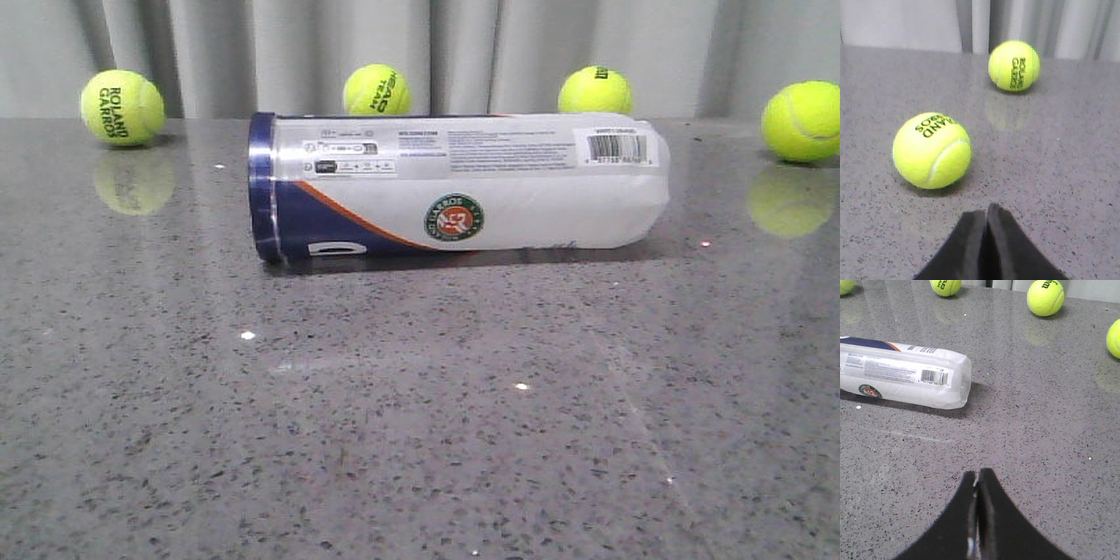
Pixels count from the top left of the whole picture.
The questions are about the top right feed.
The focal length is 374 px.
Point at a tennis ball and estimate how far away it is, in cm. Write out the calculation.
Location: (931, 150)
Opposite edges: (892, 150), (971, 150)
Apparent span = 971 - 892 = 79 px
Physical span ~ 6.9 cm
Depth = focal length * physical span / apparent span = 374 * 6.9 / 79 = 32.7 cm
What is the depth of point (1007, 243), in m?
0.10
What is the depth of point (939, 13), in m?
0.60
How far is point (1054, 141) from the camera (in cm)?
42.1
